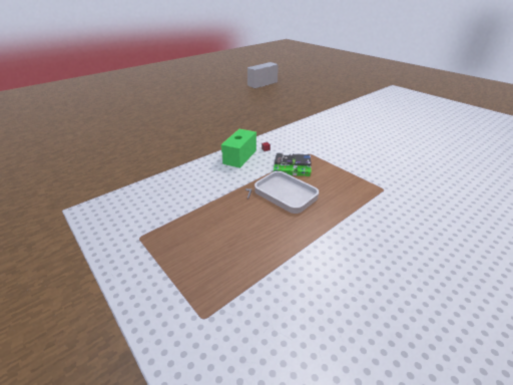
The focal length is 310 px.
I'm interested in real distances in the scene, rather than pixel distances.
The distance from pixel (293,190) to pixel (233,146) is 0.193 metres.
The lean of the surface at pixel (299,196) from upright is 89 degrees.
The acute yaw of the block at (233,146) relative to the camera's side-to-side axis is 66 degrees.
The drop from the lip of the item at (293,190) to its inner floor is 0.012 metres.
